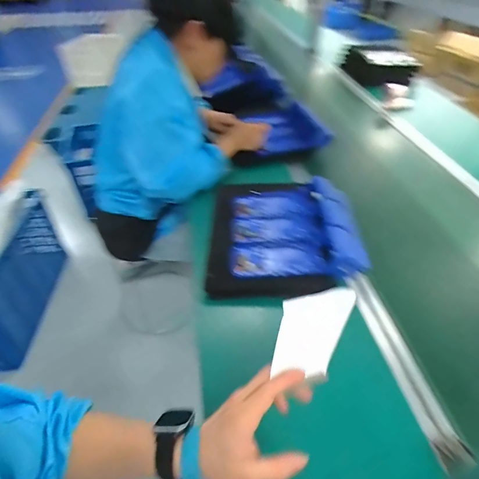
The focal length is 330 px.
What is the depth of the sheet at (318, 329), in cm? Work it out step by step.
Endpoints: (333, 288), (315, 382)
Actual size: about 9.9 cm
Size in the image = sqrt((333 - 315)^2 + (382 - 288)^2) = 96 px
Distance from the camera = focal length * actual size / size in the image = 330 * 9.9 / 96 = 34.0 cm
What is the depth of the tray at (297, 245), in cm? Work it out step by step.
Endpoints: (206, 264), (370, 264)
Actual size: about 35.6 cm
Size in the image = 370 - 206 = 164 px
Distance from the camera = focal length * actual size / size in the image = 330 * 35.6 / 164 = 71.6 cm
